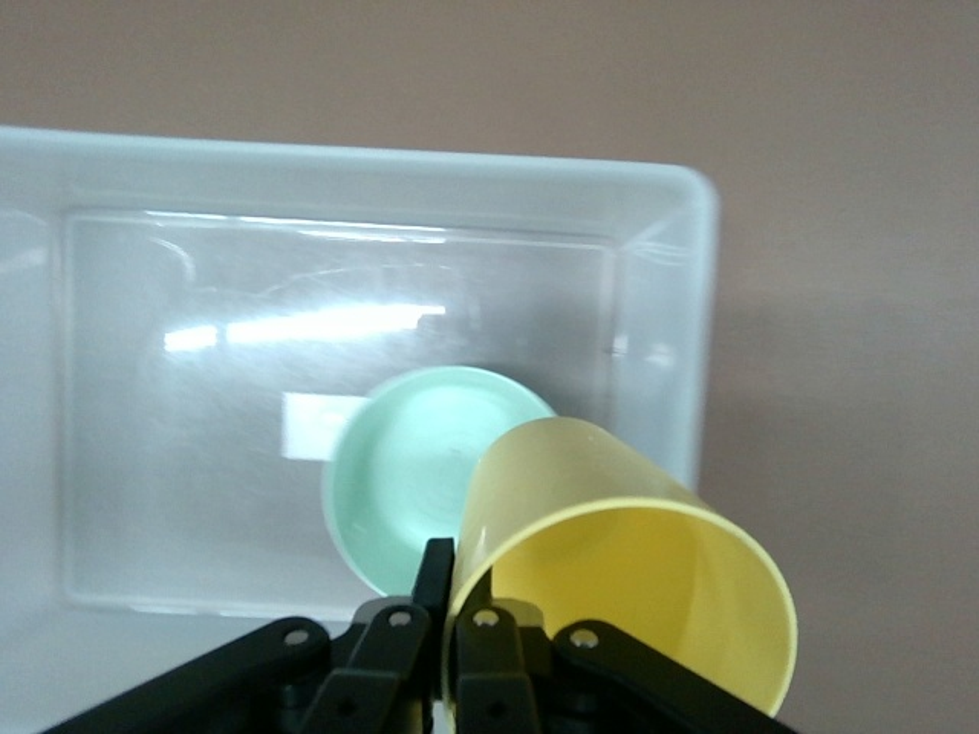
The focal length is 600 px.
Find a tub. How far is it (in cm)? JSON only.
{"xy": [383, 172], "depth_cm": 22.8}
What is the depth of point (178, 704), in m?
0.09
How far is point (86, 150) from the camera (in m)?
0.22
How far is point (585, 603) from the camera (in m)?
0.19
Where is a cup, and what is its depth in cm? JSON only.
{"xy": [643, 581], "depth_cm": 18.1}
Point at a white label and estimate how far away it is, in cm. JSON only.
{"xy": [312, 424], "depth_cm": 32.2}
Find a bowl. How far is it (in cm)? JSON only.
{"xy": [406, 476], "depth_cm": 32.5}
